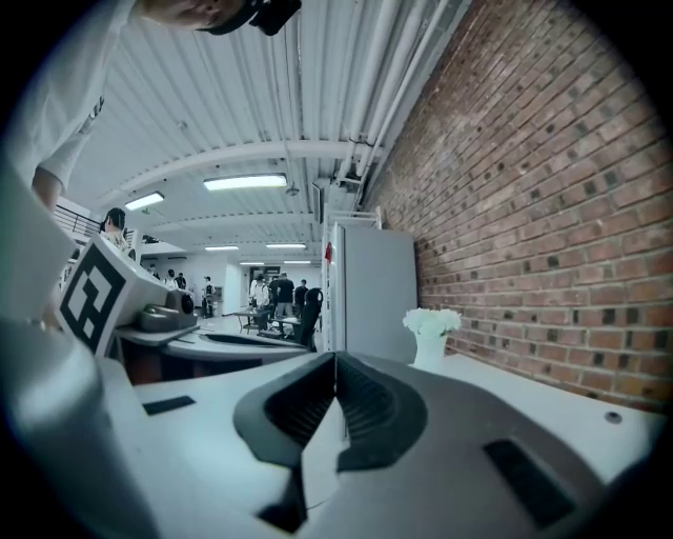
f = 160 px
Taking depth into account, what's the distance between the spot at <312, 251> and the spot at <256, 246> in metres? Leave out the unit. 1.44
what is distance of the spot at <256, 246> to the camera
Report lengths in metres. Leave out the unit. 3.69
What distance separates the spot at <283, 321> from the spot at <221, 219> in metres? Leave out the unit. 3.18
